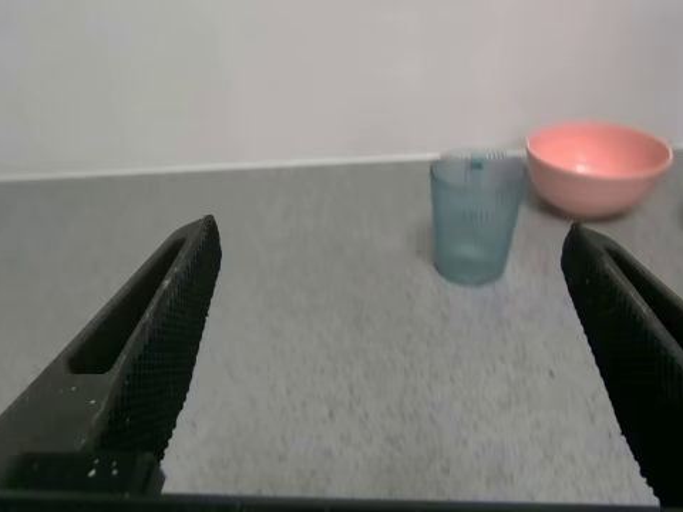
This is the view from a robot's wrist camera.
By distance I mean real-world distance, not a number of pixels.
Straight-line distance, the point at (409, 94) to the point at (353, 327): 15 in.
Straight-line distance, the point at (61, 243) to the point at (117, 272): 5 in.
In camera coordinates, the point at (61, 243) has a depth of 23 in.
